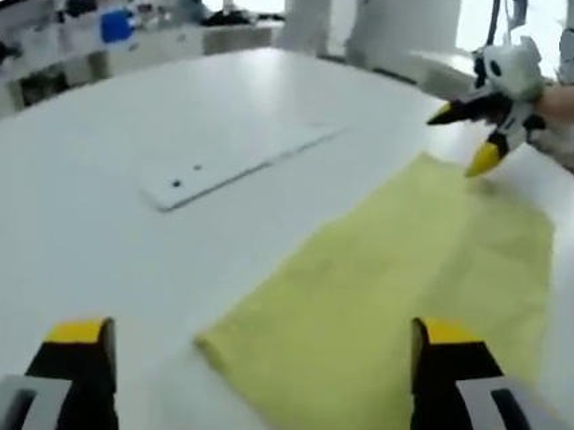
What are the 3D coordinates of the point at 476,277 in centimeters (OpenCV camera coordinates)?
(16.2, 5.4, 19.9)

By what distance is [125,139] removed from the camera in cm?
33.4

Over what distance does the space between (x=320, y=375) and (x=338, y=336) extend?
0.03 metres

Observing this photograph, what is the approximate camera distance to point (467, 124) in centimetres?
53.1

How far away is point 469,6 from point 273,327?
4.69 meters

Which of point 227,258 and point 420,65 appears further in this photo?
point 420,65

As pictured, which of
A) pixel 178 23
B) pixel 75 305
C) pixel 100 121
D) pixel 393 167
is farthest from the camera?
pixel 178 23

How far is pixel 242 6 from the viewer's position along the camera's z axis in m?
4.30

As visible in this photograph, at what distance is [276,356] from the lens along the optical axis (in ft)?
0.49

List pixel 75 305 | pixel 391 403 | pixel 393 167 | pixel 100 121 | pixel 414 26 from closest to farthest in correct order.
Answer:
1. pixel 391 403
2. pixel 75 305
3. pixel 393 167
4. pixel 100 121
5. pixel 414 26

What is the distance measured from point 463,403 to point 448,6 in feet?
15.54

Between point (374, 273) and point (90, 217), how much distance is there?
0.25 m

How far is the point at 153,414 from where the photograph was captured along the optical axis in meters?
0.11

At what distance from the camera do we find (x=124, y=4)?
3709mm

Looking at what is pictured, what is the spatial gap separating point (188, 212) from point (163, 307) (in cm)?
9.5

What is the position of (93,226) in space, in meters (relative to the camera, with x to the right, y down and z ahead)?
(-0.170, 0.012, 0.211)

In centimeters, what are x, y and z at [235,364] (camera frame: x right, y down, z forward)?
(-2.7, 8.5, 14.4)

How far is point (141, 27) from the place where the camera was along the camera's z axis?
3029mm

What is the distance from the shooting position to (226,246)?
0.707 ft

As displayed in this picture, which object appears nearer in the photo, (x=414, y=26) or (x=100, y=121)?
(x=100, y=121)

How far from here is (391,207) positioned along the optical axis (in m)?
0.26

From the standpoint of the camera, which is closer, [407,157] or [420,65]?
[407,157]

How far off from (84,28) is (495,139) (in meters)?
2.27
